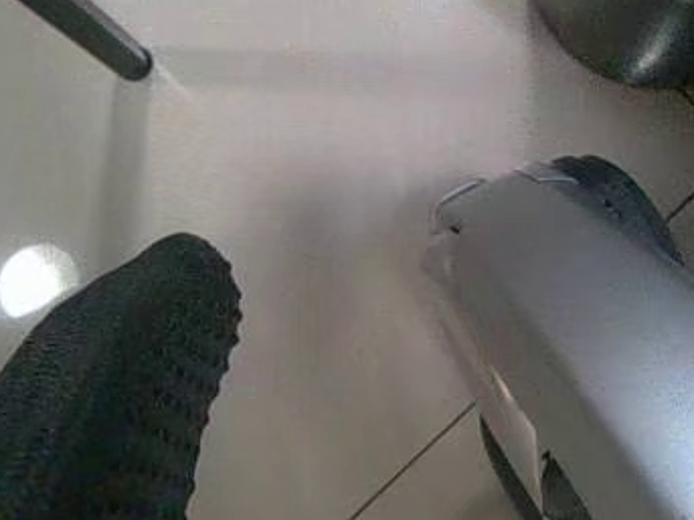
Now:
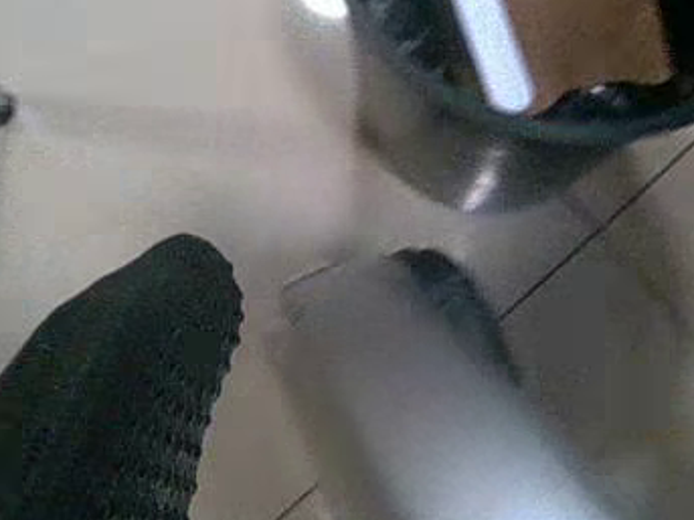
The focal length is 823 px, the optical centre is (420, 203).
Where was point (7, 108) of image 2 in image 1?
[145, 61]
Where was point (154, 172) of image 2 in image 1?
[287, 117]
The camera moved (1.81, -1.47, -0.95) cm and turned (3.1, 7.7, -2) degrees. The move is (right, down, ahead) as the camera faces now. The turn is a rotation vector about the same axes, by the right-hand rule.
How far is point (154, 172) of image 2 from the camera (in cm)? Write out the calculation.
Same point in image 1: (287, 117)
Lens distortion: small
With the camera's turn undone = (287, 117) rotated by (-3.1, -7.7, 2) degrees = (174, 153)
Shift in x = 174 - 154 = 20 px
Pixels from centre = 174 - 420 = -246 px
Depth = (focal length * move right - pixels from centre * move ahead) / shift = (823 * 1.81 - (-246) * (-0.95)) / 20 = (1489.63 - 233.7) / 20 = 1255.93 / 20 = 62.8 cm
